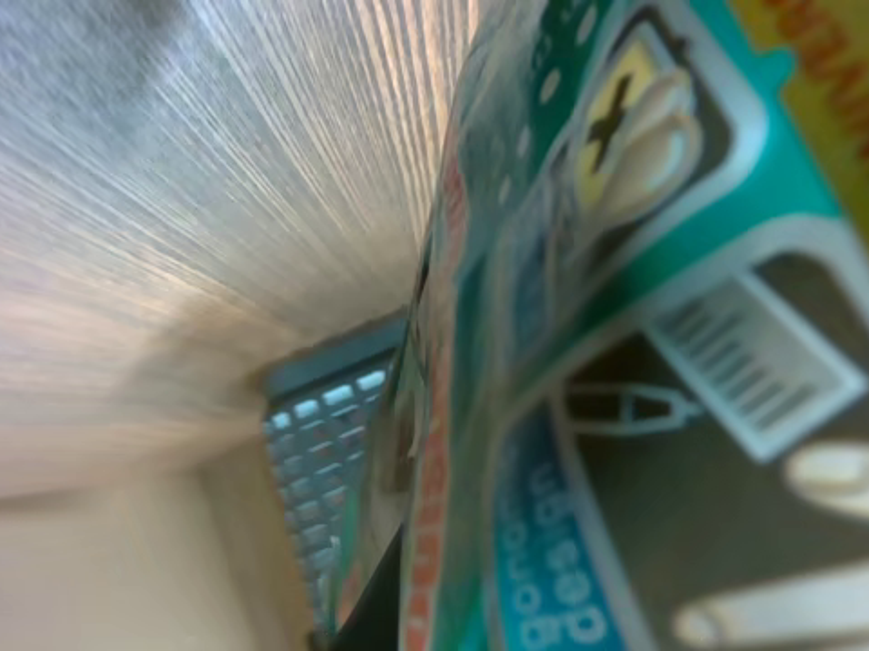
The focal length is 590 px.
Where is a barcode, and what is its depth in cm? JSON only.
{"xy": [770, 373], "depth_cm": 5.1}
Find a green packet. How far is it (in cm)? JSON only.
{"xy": [717, 436], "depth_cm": 5.3}
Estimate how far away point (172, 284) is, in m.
0.327
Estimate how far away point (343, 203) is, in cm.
32.3
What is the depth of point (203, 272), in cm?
32.9
